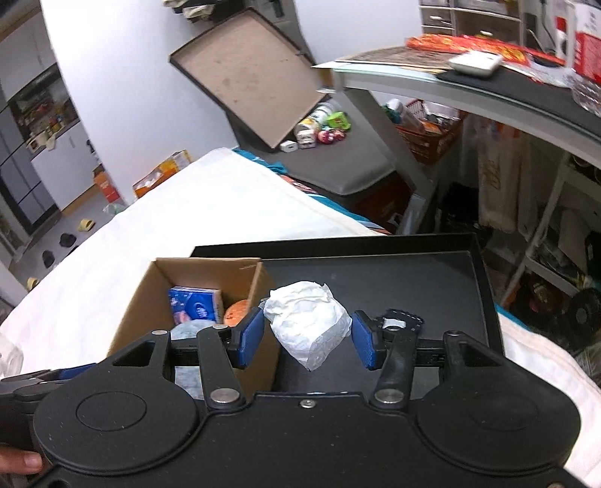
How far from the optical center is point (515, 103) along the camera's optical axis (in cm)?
16.6

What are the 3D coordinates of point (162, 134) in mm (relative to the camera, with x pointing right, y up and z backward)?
(-818, 639, -1335)

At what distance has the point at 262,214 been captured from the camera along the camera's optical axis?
0.48 metres

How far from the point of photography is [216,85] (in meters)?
0.63

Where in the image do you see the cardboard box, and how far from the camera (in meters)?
(135, 311), 0.268 meters

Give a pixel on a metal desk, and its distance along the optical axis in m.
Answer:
(451,86), 0.207 m

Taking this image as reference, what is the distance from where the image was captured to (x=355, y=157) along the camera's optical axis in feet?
2.03

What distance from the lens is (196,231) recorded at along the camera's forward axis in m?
0.50

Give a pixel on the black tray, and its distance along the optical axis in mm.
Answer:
[477,296], 284 mm

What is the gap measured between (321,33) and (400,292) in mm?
903

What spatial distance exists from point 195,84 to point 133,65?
37.18 inches

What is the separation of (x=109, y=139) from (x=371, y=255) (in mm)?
1536

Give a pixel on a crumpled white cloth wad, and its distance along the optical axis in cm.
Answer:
(308, 323), 12.2 cm

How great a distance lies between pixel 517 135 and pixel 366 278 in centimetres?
40.6

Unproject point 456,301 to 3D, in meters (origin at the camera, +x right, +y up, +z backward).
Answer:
(0.172, -0.062, -0.288)

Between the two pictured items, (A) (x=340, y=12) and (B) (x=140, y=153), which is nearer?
(A) (x=340, y=12)

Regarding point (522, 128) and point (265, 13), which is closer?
point (522, 128)

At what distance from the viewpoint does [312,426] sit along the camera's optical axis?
1.90 inches

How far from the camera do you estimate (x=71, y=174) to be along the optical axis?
1.85 metres

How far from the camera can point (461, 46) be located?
0.31 m

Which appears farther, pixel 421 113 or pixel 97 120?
pixel 97 120
